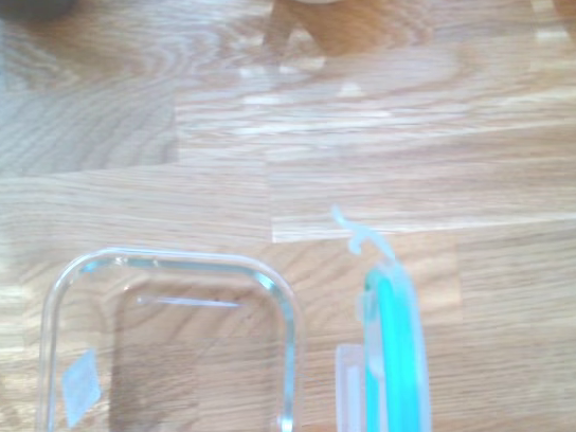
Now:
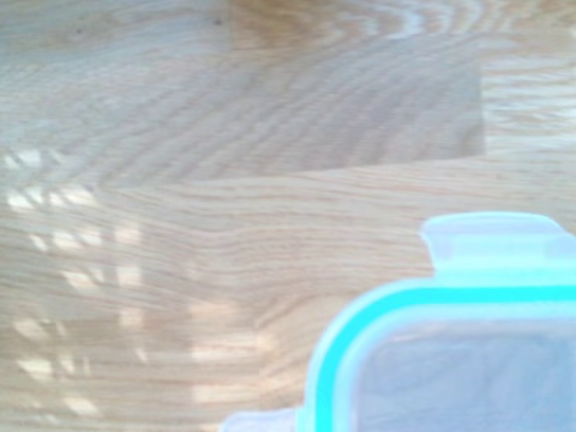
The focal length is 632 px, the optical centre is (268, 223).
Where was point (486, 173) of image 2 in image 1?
[179, 175]
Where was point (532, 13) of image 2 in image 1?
[213, 58]
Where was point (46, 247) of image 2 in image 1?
out of view
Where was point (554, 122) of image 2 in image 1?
[228, 137]
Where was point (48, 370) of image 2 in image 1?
out of view
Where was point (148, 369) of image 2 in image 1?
out of view
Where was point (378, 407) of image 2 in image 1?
[99, 339]
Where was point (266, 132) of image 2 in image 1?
[28, 147]
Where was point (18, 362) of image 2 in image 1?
out of view
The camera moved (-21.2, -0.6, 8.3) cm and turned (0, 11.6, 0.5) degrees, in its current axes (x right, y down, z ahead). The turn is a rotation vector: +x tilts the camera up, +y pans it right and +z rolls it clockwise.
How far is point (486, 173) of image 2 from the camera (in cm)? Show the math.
In image 1: (179, 175)
Lens distortion: small
Without the rotation = (179, 175) rotated by (0, -11.6, -0.5) degrees = (42, 174)
Disparity in x = 42 - 486 = -444 px
Pixels from centre = 42 - 268 = -226 px
Depth = (focal length * move right - pixels from centre * move ahead) / disparity = (632 * (-21.2) - (-226) * 8.3) / (-444) = (-13398.4 - (-1875.8)) / (-444) = -11522.6 / (-444) = 26.0 cm
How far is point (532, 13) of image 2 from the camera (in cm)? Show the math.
In image 1: (213, 58)
Lens distortion: small
Without the rotation = (213, 58) rotated by (0, -11.6, -0.5) degrees = (78, 53)
Disparity in x = 78 - 532 = -454 px
Pixels from centre = 78 - 268 = -190 px
Depth = (focal length * move right - pixels from centre * move ahead) / disparity = (632 * (-21.2) - (-190) * 8.3) / (-454) = (-13398.4 - (-1577)) / (-454) = -11821.4 / (-454) = 26.0 cm
